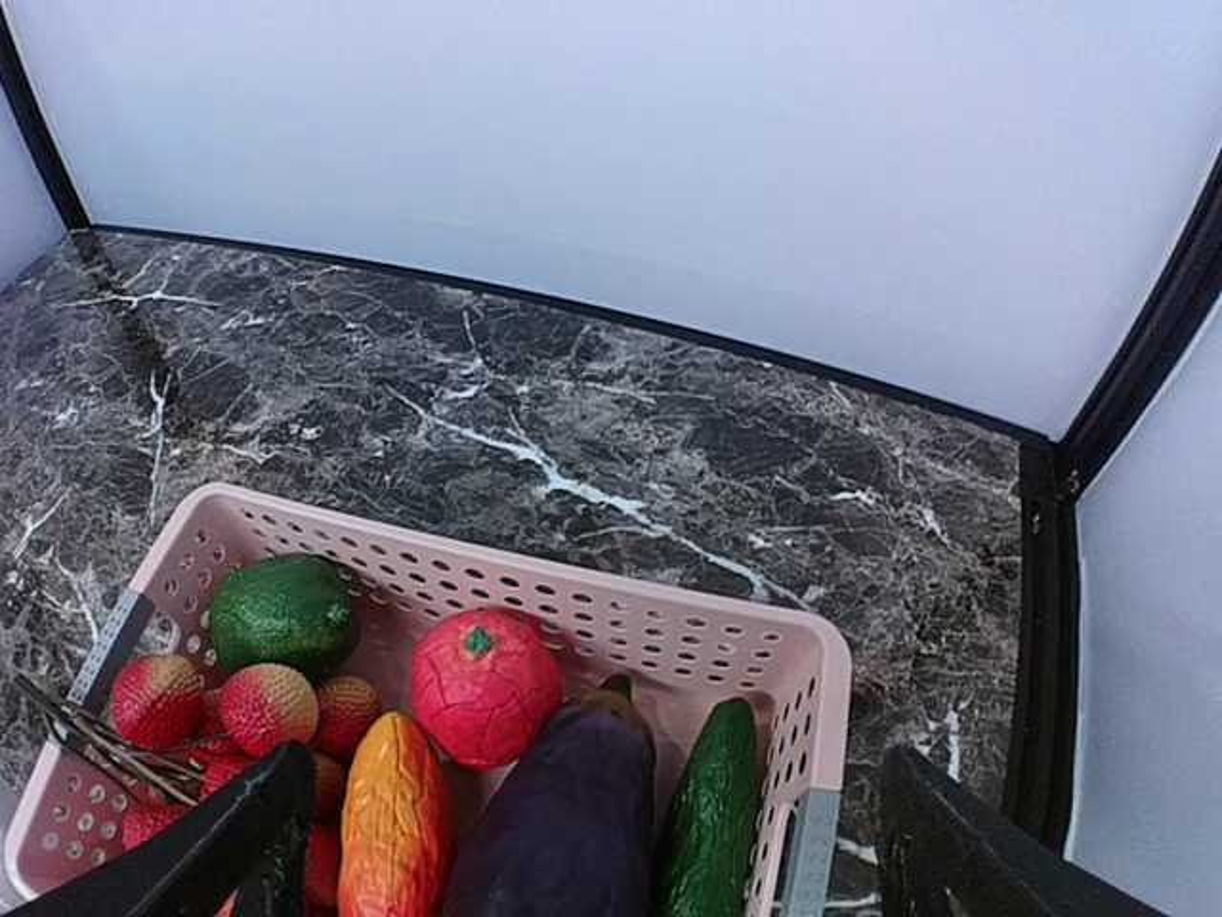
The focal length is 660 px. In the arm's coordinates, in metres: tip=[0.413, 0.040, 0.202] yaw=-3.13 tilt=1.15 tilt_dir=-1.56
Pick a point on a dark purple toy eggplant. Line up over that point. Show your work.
Dark purple toy eggplant: pixel (558, 849)
Going straight down, the gripper lands at: (600, 863)
Offset right in the image ≈ -0.014 m
Offset up in the image ≈ 0.005 m
Image right, in the arm's axes = (cos(yaw), sin(yaw)) = (cos(-3.13), sin(-3.13)) = (-1.000, -0.012)
Image up, in the arm's axes = (-sin(yaw), cos(yaw)) = (0.012, -1.000)
Move = offset right × image right + offset up × image up = -0.014 × (-1.000, -0.012) + 0.005 × (0.012, -1.000) = (0.014, -0.005) m
New position = tip + move = (0.413, 0.040) + (0.014, -0.005) = (0.427, 0.035) m
Length of the move = √(0.014² + (-0.005)²) = 0.015 m
Lined up before the move (within 0.02 m)? 0.015 < 0.02, so yes
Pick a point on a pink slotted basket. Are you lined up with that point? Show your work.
Pink slotted basket: pixel (694, 650)
Going straight down, the gripper lands at: (600, 863)
Offset right in the image ≈ 0.037 m
Offset up in the image ≈ 0.085 m
Image right, in the arm's axes = (cos(yaw), sin(yaw)) = (cos(-3.13), sin(-3.13)) = (-1.000, -0.012)
Image up, in the arm's axes = (-sin(yaw), cos(yaw)) = (0.012, -1.000)
Move = offset right × image right + offset up × image up = 0.037 × (-1.000, -0.012) + 0.085 × (0.012, -1.000) = (-0.036, -0.085) m
New position = tip + move = (0.413, 0.040) + (-0.036, -0.085) = (0.377, -0.045) m
Length of the move = √((-0.036)² + (-0.085)²) = 0.092 m
Lined up (within 0.02 m)? 0.092 ≥ 0.02, so no
